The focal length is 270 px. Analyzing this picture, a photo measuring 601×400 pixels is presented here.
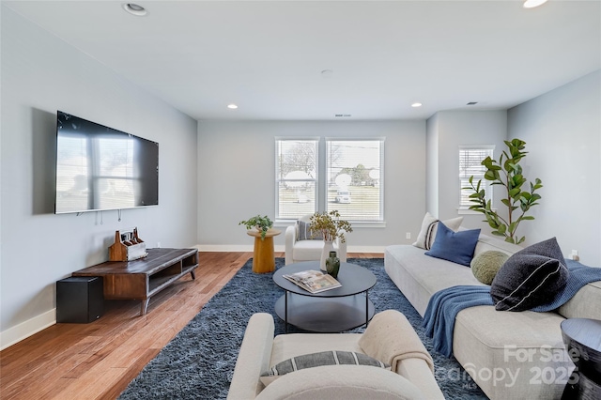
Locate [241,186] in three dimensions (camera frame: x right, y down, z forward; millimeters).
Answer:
(-1160, -269, 5391)

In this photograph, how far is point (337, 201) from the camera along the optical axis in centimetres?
534

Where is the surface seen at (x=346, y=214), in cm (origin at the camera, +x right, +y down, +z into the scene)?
(89, 28, 533)

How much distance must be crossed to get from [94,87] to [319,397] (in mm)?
3630

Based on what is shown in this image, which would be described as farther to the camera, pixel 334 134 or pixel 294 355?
pixel 334 134

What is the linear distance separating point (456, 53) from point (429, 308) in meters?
2.45

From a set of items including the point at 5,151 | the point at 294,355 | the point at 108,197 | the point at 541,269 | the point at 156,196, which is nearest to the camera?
the point at 294,355

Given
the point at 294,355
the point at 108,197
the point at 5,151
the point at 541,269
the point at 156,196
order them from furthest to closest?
the point at 156,196 → the point at 108,197 → the point at 5,151 → the point at 541,269 → the point at 294,355

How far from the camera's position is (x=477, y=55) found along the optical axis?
9.13ft

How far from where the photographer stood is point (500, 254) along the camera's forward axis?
233cm

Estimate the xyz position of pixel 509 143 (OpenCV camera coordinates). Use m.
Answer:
(3.13, -0.85, 4.08)

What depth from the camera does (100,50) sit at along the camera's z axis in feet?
8.91

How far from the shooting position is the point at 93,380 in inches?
69.2

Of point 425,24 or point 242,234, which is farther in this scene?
point 242,234

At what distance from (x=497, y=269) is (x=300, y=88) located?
2961mm

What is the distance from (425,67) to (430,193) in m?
2.64

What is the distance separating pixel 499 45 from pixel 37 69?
4162 millimetres

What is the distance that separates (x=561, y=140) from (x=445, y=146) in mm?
1450

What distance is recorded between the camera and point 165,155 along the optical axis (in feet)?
14.2

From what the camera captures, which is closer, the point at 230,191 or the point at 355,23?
the point at 355,23

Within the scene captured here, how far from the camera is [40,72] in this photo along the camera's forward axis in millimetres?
2359

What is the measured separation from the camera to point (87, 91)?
2.84 m

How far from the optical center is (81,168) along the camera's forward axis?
262 cm
